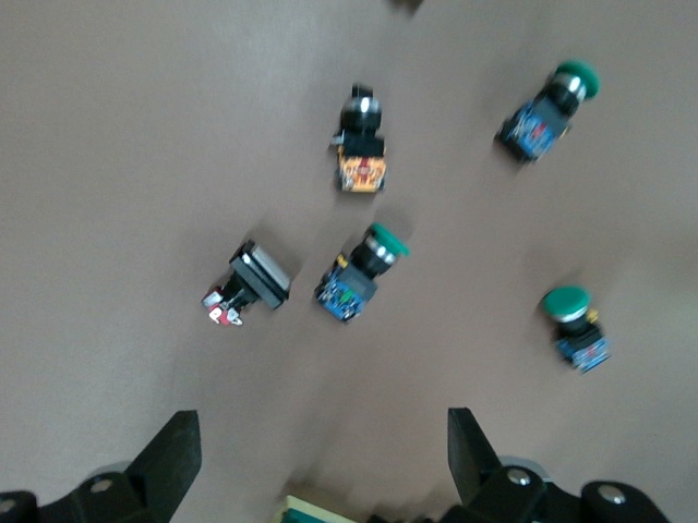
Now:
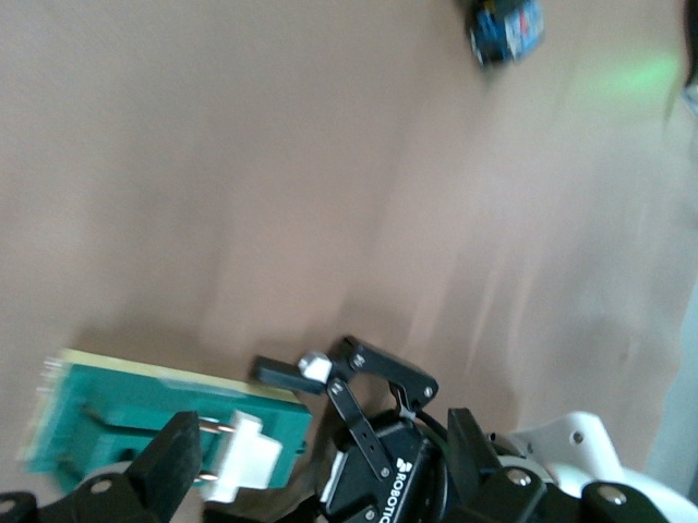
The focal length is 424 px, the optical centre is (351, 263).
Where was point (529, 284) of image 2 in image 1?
hidden
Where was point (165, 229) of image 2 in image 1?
[343, 446]
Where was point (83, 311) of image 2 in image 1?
[298, 478]
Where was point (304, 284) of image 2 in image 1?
[409, 479]
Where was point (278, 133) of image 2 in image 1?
[411, 402]
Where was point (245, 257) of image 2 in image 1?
[379, 462]
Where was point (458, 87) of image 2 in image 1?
[539, 373]
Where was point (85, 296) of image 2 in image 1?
[301, 472]
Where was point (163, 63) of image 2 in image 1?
[359, 373]
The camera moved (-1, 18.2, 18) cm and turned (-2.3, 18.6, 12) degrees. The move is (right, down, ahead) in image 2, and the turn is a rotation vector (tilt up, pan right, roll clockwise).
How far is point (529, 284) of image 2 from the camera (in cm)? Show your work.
Same point in image 1: hidden, so can't triangulate
Estimated depth: about 36.1 cm
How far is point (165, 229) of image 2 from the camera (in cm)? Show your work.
Same point in image 1: (343, 446)
Lens distortion: small
Corrected for the turn = (343, 446) rotated by (2.3, -18.6, -12) degrees = (241, 446)
Disparity in y = 446 - 229 = 217 px
Pixels from centre = 446 - 263 = 183 px
Depth = (focal length * move down - pixels from centre * move ahead) / disparity = (424 * 18.2 - 183 * 18) / 217 = (7716.8 - 3294) / 217 = 4422.8 / 217 = 20.4 cm
